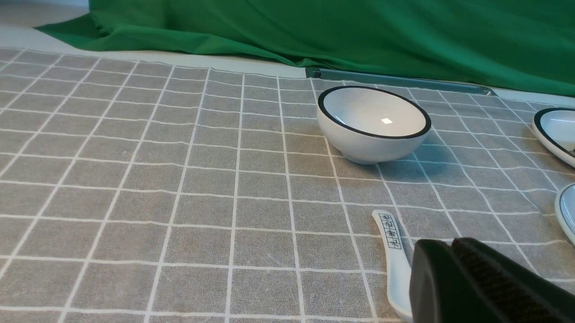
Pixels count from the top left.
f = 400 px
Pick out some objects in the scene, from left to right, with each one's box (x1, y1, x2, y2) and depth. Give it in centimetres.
- green cloth: [37, 0, 575, 96], 63.6 cm
- white bowl: [317, 86, 431, 165], 44.6 cm
- white spoon: [372, 210, 413, 323], 29.8 cm
- white bowl: [532, 108, 575, 167], 53.2 cm

